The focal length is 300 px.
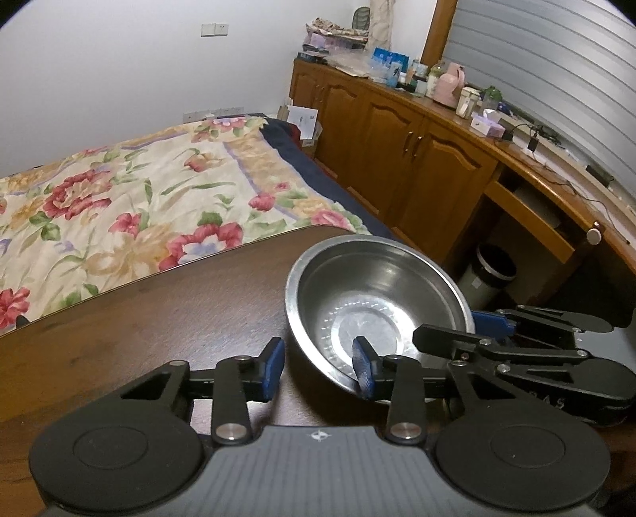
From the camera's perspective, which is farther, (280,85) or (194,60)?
(280,85)

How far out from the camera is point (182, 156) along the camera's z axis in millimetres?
856

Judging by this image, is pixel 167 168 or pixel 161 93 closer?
pixel 167 168

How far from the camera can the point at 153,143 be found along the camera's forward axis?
0.885 metres

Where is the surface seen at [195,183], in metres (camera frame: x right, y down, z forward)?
(-0.356, -0.268, 0.758)

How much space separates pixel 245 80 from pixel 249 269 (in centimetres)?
190.8

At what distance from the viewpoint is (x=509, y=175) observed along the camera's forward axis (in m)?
0.914

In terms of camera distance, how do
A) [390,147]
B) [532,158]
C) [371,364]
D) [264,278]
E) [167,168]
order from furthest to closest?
[390,147]
[532,158]
[167,168]
[264,278]
[371,364]

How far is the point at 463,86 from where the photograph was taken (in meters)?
1.060

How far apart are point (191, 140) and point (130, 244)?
1.824 ft

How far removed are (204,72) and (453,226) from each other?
165.1cm

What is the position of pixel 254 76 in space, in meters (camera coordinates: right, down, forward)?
(-0.442, -1.317, 1.591)

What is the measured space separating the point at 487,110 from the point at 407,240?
724mm

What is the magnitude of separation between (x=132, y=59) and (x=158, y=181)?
3.768 ft

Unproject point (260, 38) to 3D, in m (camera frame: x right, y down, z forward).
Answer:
(-0.388, -1.507, 1.395)

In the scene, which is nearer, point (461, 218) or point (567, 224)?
point (567, 224)

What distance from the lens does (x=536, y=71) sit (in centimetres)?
87.0

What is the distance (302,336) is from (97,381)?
142 millimetres

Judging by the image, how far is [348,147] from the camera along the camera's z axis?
1.524m

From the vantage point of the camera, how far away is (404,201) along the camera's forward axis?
1.320 meters

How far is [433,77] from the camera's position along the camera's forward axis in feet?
3.981

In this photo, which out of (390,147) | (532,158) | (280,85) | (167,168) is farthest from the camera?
(280,85)

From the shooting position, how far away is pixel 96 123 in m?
1.178
